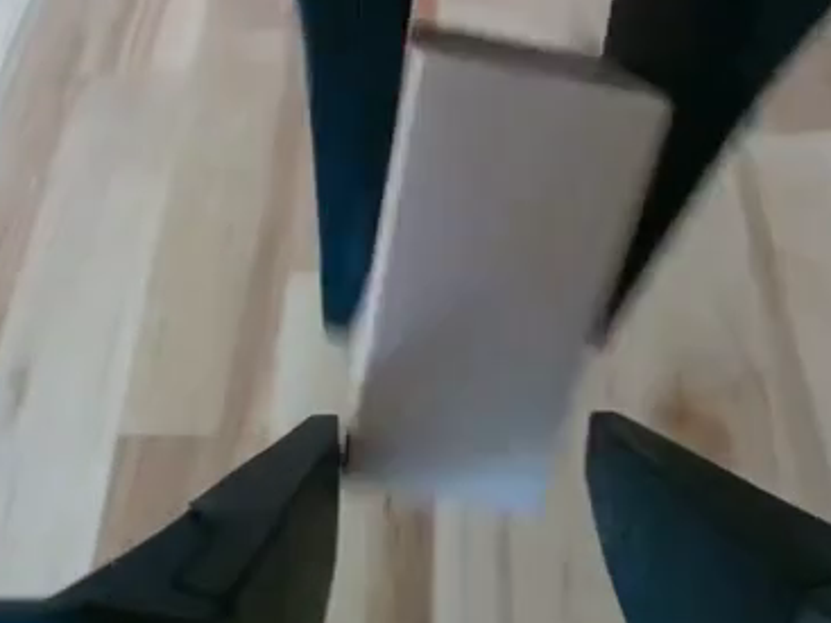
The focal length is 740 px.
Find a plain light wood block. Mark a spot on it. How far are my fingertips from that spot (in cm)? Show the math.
Where the fingertips would meet: at (474, 452), depth ~ 11.0 cm
Plain light wood block: at (528, 132), depth ~ 8.4 cm
Forward = object depth - fingertip depth = 8.4 - 11.0 = -2.6 cm
Right of the fingertips ~ 0.4 cm
Down from the fingertips ~ -4.1 cm
Straight-line distance = sqrt(forward**2 + right**2 + down**2) = sqrt((-2.6)**2 + 0.4**2 + (-4.1)**2) = 4.9 cm
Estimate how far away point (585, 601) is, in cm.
17.0
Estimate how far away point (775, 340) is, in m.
0.193
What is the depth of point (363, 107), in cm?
9.5
